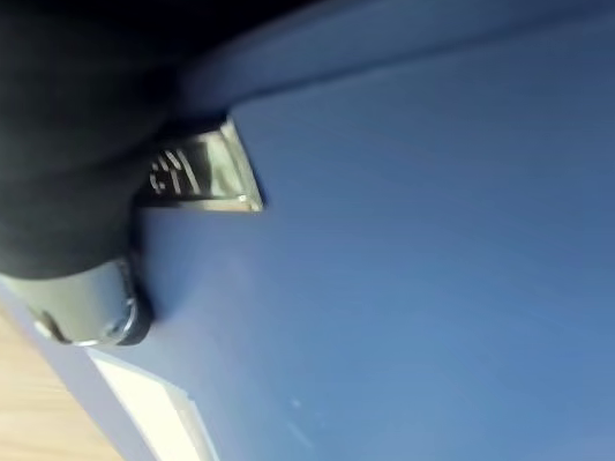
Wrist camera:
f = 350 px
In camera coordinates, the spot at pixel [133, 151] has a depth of 61 mm.
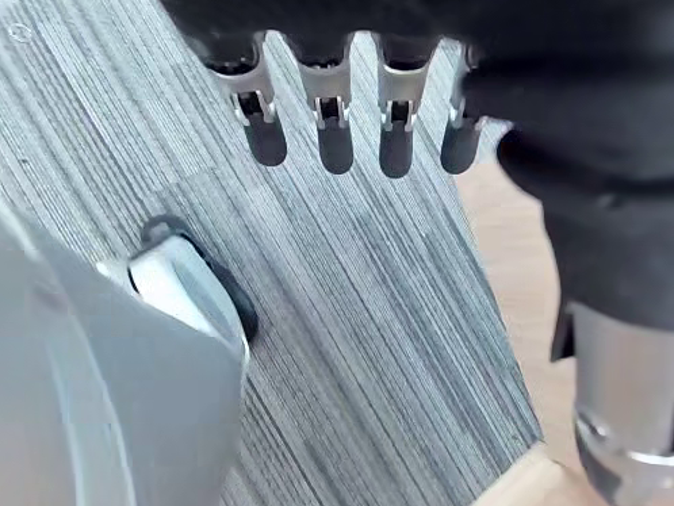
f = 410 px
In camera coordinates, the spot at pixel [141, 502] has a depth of 144 mm.
